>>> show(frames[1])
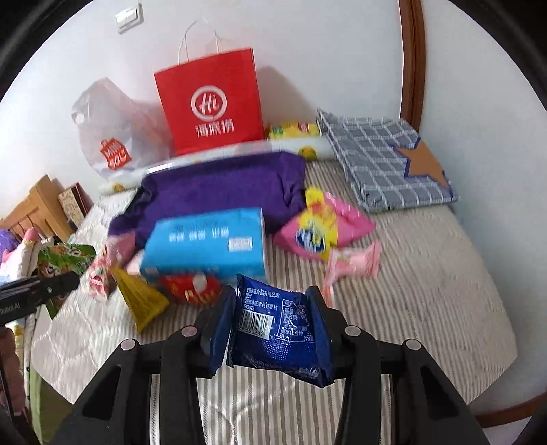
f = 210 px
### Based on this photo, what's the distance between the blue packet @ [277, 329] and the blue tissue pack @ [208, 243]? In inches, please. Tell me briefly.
Looks like 6.3 inches.

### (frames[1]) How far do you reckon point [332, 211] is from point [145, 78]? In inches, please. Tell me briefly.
About 24.4 inches.

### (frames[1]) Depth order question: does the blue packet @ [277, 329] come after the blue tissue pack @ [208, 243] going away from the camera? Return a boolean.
false

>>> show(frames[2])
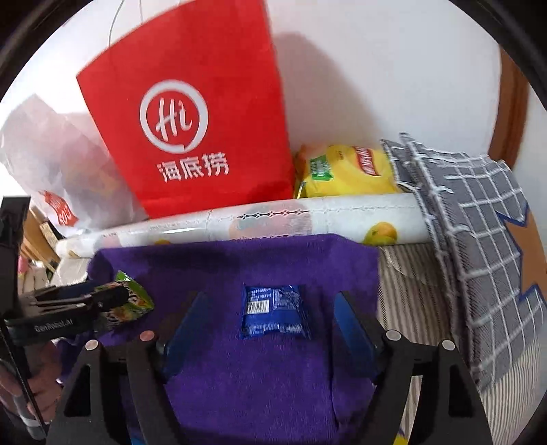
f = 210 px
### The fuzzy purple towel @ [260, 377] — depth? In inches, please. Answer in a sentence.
It's roughly 5.8 inches from the lens.

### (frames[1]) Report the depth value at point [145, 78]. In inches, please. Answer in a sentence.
The camera is 15.4 inches from point [145, 78].

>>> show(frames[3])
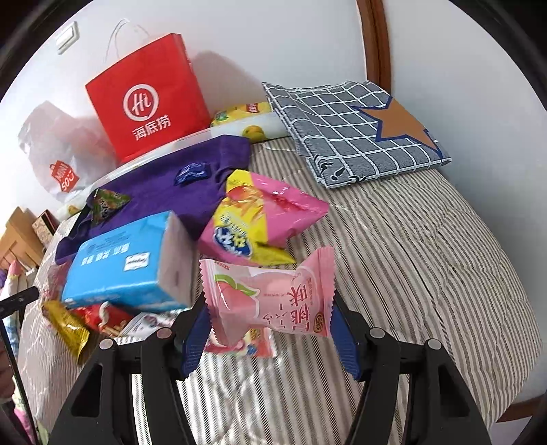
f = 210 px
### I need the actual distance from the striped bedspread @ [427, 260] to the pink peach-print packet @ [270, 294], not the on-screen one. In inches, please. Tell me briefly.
About 6.7 inches apart.

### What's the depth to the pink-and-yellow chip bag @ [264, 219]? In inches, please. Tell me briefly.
Maybe 6.5 inches.

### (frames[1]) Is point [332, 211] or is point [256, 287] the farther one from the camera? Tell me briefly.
point [332, 211]

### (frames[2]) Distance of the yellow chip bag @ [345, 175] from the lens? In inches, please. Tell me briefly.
9.6 inches or so.

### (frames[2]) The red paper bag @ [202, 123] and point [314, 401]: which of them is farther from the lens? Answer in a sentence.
The red paper bag @ [202, 123], it's more distant.

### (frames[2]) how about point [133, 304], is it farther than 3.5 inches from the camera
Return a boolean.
true

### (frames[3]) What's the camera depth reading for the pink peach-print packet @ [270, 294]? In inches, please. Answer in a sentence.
It's about 3.8 inches away.

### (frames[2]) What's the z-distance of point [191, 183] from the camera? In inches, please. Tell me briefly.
Around 9.3 inches.

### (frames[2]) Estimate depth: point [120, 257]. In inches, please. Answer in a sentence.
Its depth is about 9.3 inches.

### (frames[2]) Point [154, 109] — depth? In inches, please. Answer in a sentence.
It's 6.4 inches away.

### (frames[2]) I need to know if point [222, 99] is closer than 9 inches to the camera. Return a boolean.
true

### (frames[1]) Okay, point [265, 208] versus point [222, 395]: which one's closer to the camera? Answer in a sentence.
That's point [222, 395].

